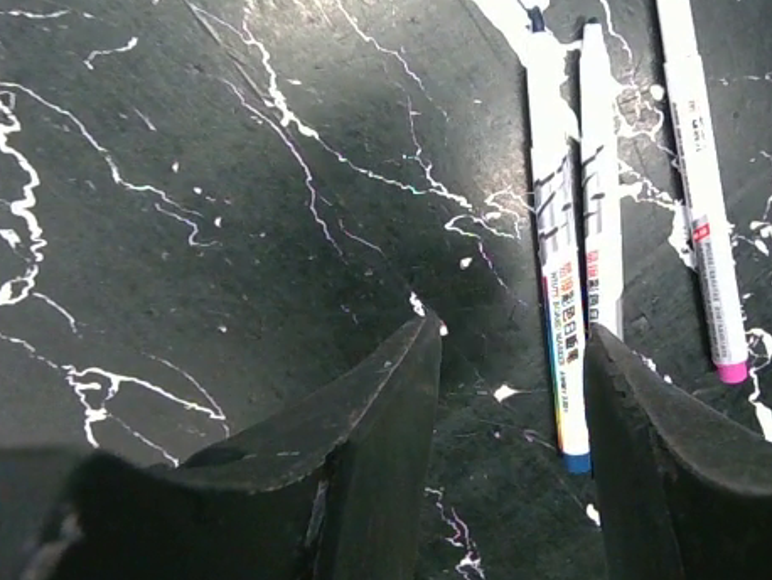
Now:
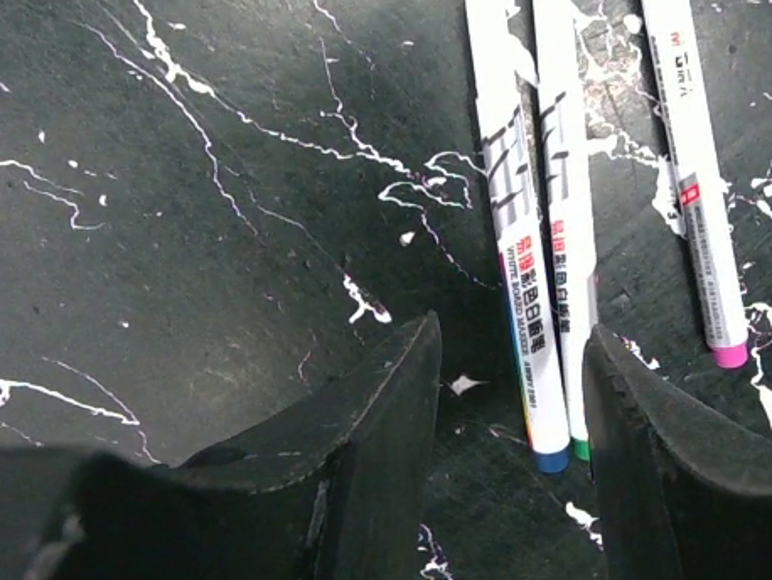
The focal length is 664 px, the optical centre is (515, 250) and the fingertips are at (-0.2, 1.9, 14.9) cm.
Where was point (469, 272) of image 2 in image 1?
[515, 293]
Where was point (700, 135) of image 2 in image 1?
[711, 184]
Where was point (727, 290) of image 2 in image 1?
[731, 315]
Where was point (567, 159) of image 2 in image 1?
[602, 200]
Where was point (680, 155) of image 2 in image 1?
[694, 200]
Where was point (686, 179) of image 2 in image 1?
[699, 220]
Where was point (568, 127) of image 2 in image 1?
[605, 173]
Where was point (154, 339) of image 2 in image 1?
[246, 343]
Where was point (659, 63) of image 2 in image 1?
[679, 124]
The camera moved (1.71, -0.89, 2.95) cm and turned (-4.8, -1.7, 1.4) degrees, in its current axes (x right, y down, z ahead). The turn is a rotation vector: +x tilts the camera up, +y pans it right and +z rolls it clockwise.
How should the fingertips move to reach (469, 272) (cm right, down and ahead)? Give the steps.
In image 1: (515, 293)
Lens distortion: small
Without the rotation = (515, 293) rotated by (4.8, 1.7, -1.4) degrees = (535, 237)
Parallax in x = 535 - 469 = 66 px
Pixels from centre = 535 - 515 = 20 px
Depth = (focal length * move right - pixels from centre * move ahead) / parallax = (664 * 1.71 - 20 * 2.95) / 66 = (1135.44 - 59) / 66 = 1076.44 / 66 = 16.3 cm
Right of the camera = (x - centre x) * depth / focal length = (469 - 515) * 16.3 / 664 = -1.1 cm
Down from the camera = (y - centre y) * depth / focal length = (272 - 250) * 16.3 / 664 = 0.5 cm
Offset = (right, down, depth) - fingertips = (-1.1, 0.5, 16.3) - (-0.2, 1.9, 14.9) = (-0.9, -1.4, 1.4) cm
Between the fingers? no
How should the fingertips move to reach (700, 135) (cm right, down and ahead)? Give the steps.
In image 1: (711, 184)
Lens distortion: small
Without the rotation = (711, 184) rotated by (4.8, 1.7, -1.4) degrees = (733, 121)
Parallax in x = 733 - 700 = 33 px
Pixels from centre = 733 - 515 = 218 px
Depth = (focal length * move right - pixels from centre * move ahead) / parallax = (664 * 1.71 - 218 * 2.95) / 33 = (1135.44 - 643.1) / 33 = 492.34 / 33 = 14.9 cm
Right of the camera = (x - centre x) * depth / focal length = (700 - 515) * 14.9 / 664 = 4.2 cm
Down from the camera = (y - centre y) * depth / focal length = (135 - 250) * 14.9 / 664 = -2.6 cm
Offset = (right, down, depth) - fingertips = (4.2, -2.6, 14.9) - (-0.2, 1.9, 14.9) = (4.4, -4.5, 0.0) cm
Between the fingers? no
